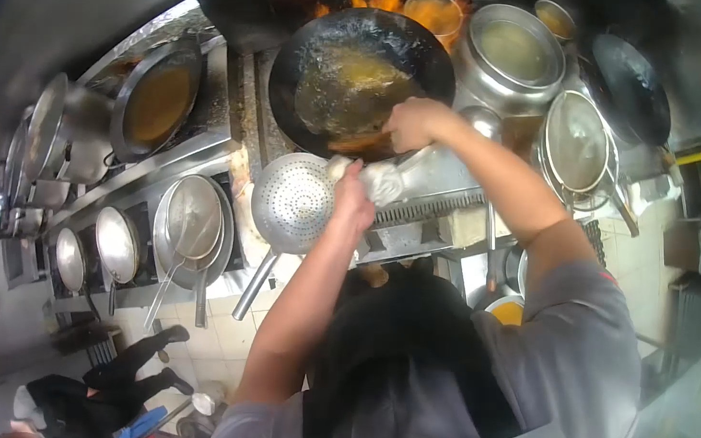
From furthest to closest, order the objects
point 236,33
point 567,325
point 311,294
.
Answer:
point 236,33, point 311,294, point 567,325

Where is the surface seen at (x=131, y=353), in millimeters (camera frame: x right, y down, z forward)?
(-1539, 903, 1465)

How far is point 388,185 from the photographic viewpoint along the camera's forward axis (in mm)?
527

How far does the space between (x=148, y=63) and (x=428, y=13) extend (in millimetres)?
853

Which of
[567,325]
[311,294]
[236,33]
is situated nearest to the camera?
[567,325]

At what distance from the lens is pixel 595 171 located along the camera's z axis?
21.30 inches

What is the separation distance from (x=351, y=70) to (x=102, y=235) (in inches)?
39.45

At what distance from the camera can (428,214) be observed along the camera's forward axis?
786mm

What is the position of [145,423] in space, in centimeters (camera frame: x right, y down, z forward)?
(-110.3, 105.3, 97.2)

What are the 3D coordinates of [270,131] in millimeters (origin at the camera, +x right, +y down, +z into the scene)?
(-240, -263, 831)

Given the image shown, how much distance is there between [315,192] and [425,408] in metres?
0.636

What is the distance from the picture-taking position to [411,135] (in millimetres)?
431

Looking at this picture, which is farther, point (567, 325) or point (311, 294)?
point (311, 294)

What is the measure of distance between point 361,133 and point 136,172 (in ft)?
2.476

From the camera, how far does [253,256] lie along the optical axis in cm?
76.8

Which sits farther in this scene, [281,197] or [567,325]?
[281,197]

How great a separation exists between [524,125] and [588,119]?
0.765 ft

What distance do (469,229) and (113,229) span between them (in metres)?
1.136

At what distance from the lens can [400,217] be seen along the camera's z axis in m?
0.803

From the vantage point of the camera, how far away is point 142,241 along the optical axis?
861 millimetres

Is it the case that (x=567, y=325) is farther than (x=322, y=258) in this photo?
No

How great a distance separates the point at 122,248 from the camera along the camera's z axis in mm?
808

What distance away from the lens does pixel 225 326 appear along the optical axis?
148.4 cm
